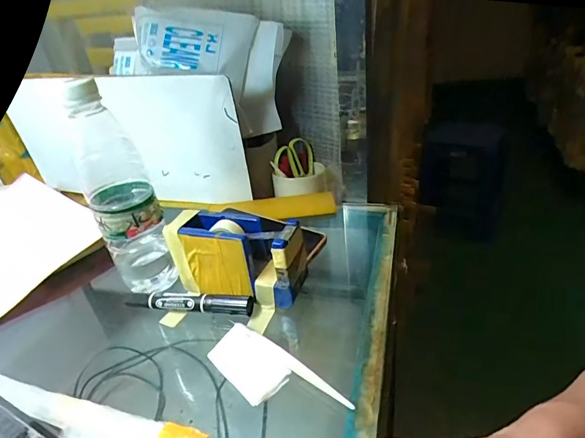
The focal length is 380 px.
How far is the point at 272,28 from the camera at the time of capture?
0.51 metres

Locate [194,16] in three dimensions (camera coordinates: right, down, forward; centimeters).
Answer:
(-13.0, -26.8, 50.6)

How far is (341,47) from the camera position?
47.9 centimetres

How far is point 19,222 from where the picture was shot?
0.54m

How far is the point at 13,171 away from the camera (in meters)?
0.69

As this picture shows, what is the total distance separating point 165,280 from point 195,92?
0.25 m

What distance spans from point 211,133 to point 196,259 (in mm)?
221

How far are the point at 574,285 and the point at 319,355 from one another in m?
1.72

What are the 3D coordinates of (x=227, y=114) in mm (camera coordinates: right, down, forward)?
(-87, -140, 511)

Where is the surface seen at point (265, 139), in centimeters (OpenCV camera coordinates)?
(-4.4, -12.8, 61.2)

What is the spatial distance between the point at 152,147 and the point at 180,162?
0.160 ft

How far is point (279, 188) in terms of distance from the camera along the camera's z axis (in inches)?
23.22

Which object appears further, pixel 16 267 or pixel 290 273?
pixel 16 267

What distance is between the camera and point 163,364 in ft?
1.79

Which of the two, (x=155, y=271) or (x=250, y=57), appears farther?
(x=250, y=57)

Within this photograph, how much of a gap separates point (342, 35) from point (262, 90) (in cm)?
15.0

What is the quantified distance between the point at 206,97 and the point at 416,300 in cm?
140.0

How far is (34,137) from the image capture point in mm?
654

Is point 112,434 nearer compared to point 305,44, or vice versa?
point 112,434

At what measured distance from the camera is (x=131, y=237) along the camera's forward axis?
15.24 inches

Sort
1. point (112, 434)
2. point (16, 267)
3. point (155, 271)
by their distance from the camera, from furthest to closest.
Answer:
1. point (16, 267)
2. point (155, 271)
3. point (112, 434)

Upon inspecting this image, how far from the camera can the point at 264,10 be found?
1.847 feet

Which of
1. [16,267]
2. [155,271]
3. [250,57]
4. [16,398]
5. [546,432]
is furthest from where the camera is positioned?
[250,57]
